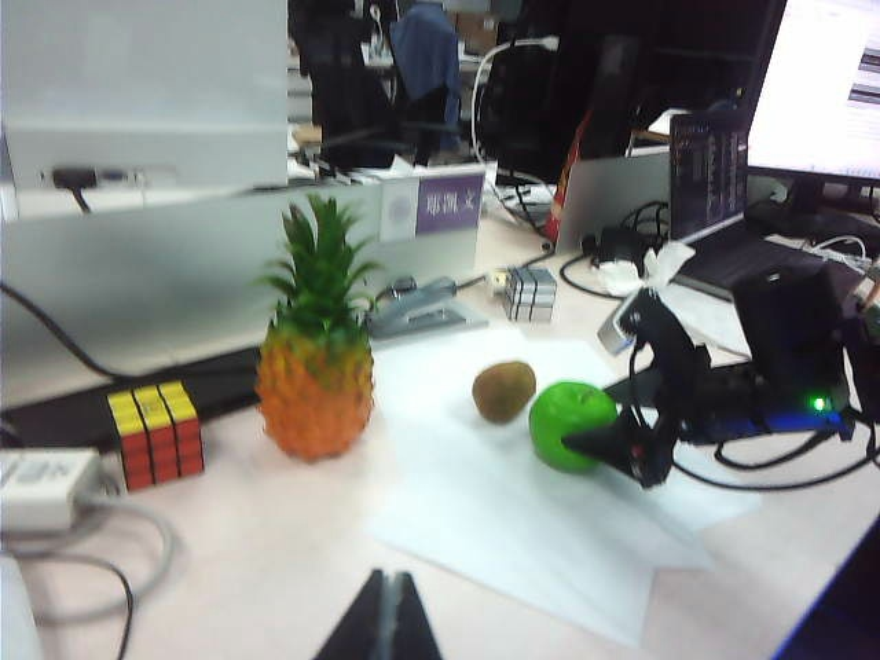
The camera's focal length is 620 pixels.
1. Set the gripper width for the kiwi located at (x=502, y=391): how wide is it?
6.5 centimeters.
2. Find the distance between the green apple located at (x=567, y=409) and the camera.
53.9 centimeters.
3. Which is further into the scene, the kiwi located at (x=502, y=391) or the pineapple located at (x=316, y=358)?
The kiwi.
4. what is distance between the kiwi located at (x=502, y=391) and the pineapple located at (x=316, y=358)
19.1 centimeters.
